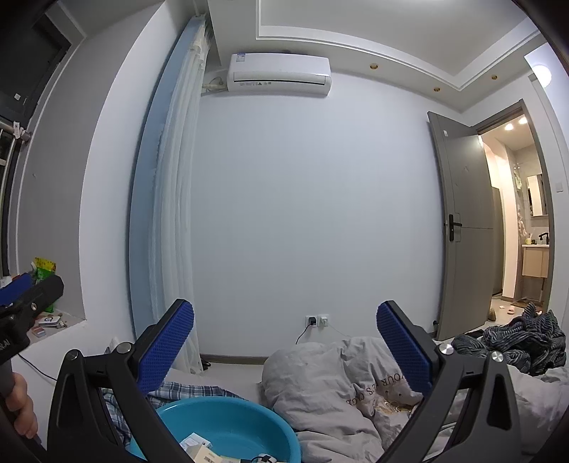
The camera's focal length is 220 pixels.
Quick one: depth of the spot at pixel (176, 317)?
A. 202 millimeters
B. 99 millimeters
B
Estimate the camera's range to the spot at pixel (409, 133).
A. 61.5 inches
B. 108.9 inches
A
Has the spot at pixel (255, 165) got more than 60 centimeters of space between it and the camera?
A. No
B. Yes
B
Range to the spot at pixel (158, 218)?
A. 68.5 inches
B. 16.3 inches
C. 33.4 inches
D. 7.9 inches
C
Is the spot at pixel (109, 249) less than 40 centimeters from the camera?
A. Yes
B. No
B
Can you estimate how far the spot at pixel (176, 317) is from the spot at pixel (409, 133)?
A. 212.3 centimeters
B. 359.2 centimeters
A
